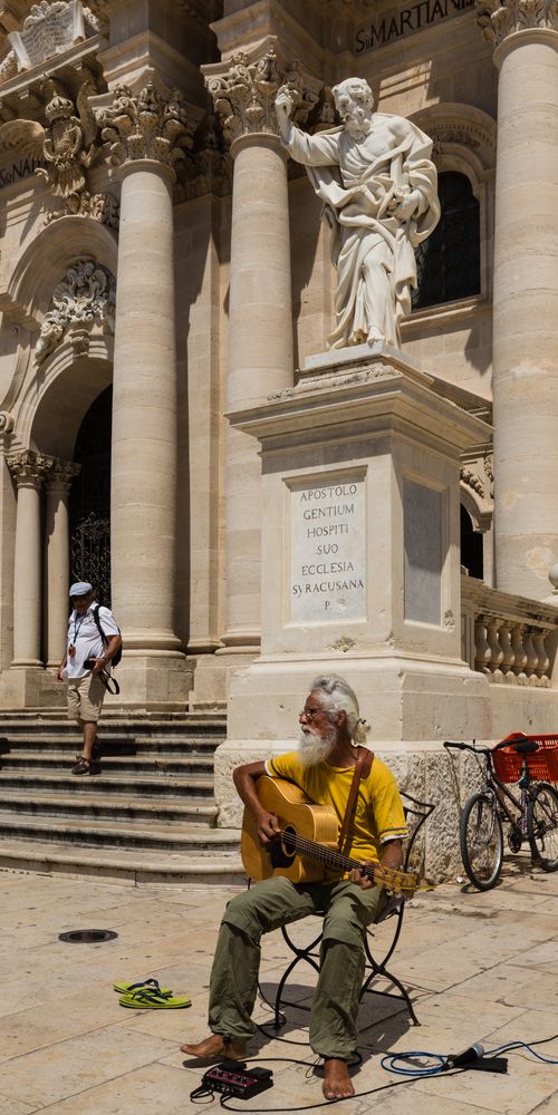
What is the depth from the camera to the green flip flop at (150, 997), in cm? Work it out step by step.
Opposite edges: (118, 999), (190, 999)
Real size across the view: about 30.6 cm
Apparent size = 190 - 118 = 72 px
Focal length: about 1120 px
Distance from the camera = focal length * real size / apparent size = 1120 * 30.6 / 72 = 476.0 cm
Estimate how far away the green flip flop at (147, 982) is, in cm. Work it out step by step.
Opposite edges: (113, 990), (172, 990)
Real size across the view: about 25.4 cm
Apparent size = 172 - 113 = 59 px
Distance from the camera = focal length * real size / apparent size = 1120 * 25.4 / 59 = 482.2 cm
